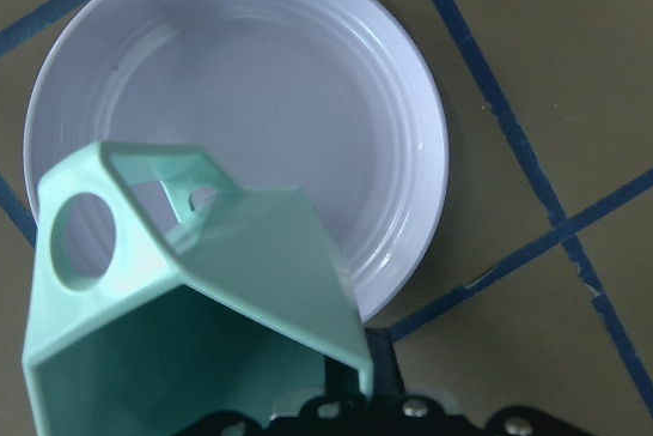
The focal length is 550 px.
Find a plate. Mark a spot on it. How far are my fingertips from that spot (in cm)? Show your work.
Where the fingertips would meet: pixel (356, 363), depth ≈ 16.0 cm
Plate: pixel (250, 54), depth ≈ 27.5 cm
Ahead = object depth - fingertip depth = 27.5 - 16.0 = 11.5 cm
Right of the fingertips ≈ -4.3 cm
Down from the fingertips ≈ -11.2 cm
Distance = √(ahead² + right² + down²) = √(11.5² + (-4.3)² + (-11.2)²) = 16.6 cm
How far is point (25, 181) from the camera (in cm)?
28.1
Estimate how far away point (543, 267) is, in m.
0.32
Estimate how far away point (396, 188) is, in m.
0.29
